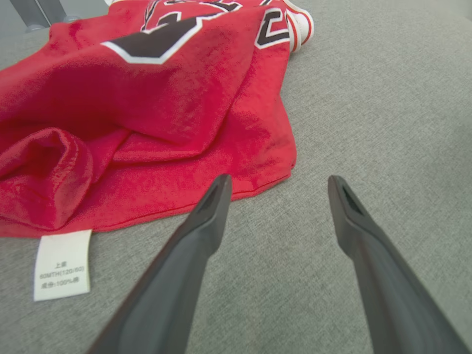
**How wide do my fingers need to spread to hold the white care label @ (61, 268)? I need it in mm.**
26 millimetres

